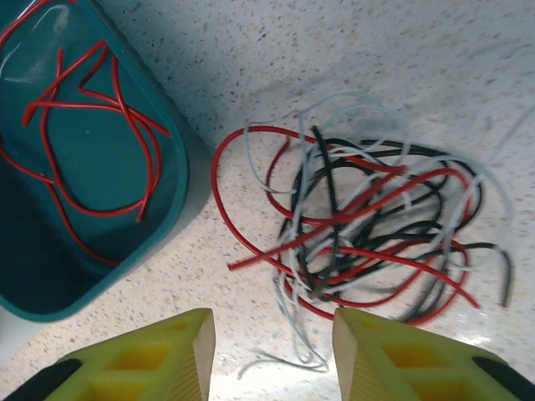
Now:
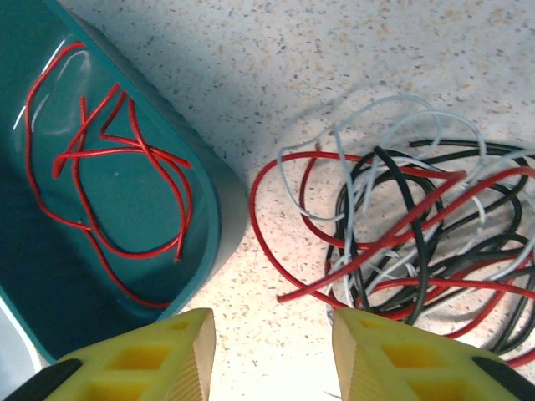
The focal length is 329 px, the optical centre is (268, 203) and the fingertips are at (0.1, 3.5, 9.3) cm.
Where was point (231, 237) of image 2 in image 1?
[194, 205]
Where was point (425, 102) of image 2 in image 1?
[379, 103]
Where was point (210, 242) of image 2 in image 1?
[173, 207]
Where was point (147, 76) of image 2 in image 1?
[129, 40]
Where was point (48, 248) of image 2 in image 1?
[7, 196]
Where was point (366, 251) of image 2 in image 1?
[315, 227]
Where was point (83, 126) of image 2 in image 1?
[58, 79]
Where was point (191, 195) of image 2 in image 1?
[160, 160]
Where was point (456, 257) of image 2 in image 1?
[385, 236]
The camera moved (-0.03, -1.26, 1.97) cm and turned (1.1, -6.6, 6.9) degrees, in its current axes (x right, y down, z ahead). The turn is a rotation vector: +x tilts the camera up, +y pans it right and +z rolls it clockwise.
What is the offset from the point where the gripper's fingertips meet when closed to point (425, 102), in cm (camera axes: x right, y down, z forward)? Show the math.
In image 1: (379, 103)
Lens distortion: small
Corrected for the turn = (379, 103) rotated by (-1.1, 6.6, -6.9) degrees = (409, 90)
Shift in x = 409 - 425 = -16 px
Pixels from centre = 409 - 268 = 141 px
Depth = (focal length * move right - pixels from centre * move ahead) / shift = (329 * (-0.03) - 141 * 1.97) / (-16) = (-9.87 - 277.77) / (-16) = -287.64 / (-16) = 18.0 cm
Right of the camera = (x - centre x) * depth / focal length = (425 - 268) * 18.0 / 329 = 8.6 cm
Down from the camera = (y - centre y) * depth / focal length = (102 - 203) * 18.0 / 329 = -5.5 cm
From the fingertips = (right, down, depth) - fingertips = (8.6, -5.5, 18.0) - (0.1, 3.5, 9.3) = (8.5, -9.0, 8.7) cm
Between the fingers? no
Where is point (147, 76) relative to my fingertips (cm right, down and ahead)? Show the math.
In image 1: (129, 40)
Lens distortion: small, but the parallax is too slight for a reliable depth
Estimated depth: about 23.9 cm
Right of the camera: about -8.9 cm
Down from the camera: about -9.4 cm
From the fingertips = (right, down, depth) - fingertips = (-8.9, -9.4, 23.9) - (0.1, 3.5, 9.3) = (-9.0, -12.9, 14.6) cm
Between the fingers? no
